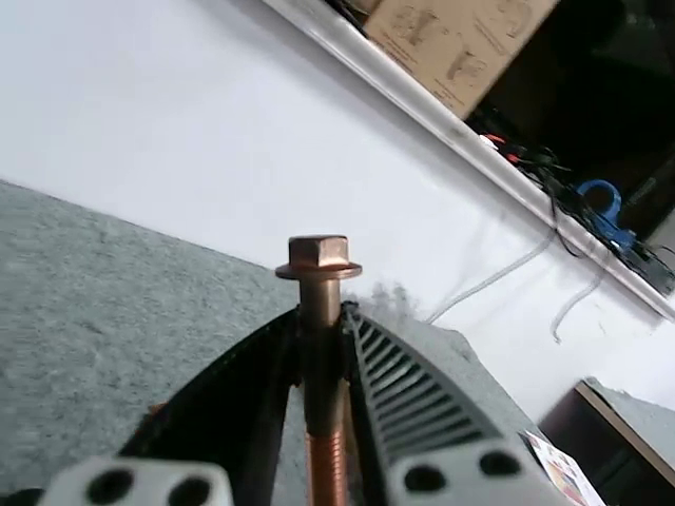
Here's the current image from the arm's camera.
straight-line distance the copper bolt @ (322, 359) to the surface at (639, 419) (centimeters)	139.2
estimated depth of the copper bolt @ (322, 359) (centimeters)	12.1
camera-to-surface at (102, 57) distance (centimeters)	39.5
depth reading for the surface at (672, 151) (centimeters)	97.2
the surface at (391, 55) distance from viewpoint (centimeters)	50.4
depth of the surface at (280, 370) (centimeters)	11.0
